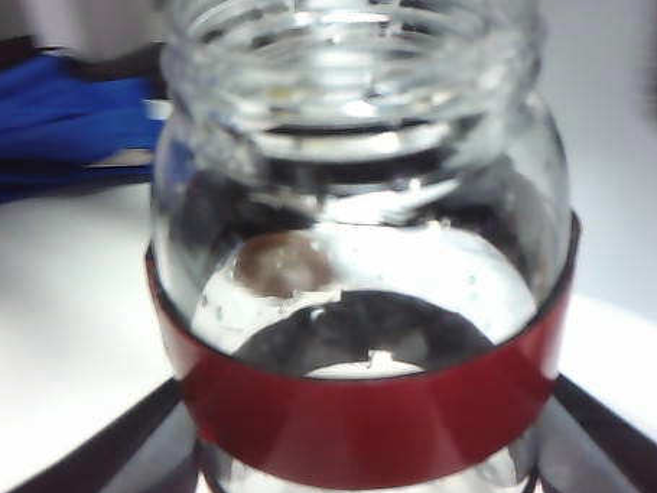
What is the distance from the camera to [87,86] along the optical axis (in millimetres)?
578

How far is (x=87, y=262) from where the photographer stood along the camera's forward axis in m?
0.393

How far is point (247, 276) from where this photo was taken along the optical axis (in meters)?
0.077

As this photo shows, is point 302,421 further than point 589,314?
No

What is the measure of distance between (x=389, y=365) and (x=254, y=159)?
2.7cm

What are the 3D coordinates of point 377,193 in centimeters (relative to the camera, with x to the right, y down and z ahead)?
(0.5, -0.6, 7.2)

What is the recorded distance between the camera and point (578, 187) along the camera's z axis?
269mm

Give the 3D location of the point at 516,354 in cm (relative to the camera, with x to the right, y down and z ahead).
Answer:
(2.1, 1.2, 7.4)

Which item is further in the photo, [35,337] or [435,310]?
[35,337]

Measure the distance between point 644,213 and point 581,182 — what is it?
0.027 m

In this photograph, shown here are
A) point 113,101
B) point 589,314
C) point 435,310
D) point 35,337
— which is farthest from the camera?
point 113,101

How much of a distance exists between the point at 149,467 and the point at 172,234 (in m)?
0.030

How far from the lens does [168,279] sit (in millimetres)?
83

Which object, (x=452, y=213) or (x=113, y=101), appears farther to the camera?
(x=113, y=101)

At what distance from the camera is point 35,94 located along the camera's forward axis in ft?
1.880

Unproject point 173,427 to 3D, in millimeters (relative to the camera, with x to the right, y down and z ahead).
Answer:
(-21, 24, 92)

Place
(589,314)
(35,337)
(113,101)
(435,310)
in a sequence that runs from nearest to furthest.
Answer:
(435,310), (589,314), (35,337), (113,101)

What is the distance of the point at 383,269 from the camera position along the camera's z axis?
73 mm

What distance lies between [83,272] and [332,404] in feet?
1.124

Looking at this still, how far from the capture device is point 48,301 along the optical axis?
0.363 metres

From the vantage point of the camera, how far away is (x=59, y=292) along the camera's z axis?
0.369 m

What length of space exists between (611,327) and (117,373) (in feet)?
0.733

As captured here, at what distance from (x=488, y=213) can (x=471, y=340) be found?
0.048 ft
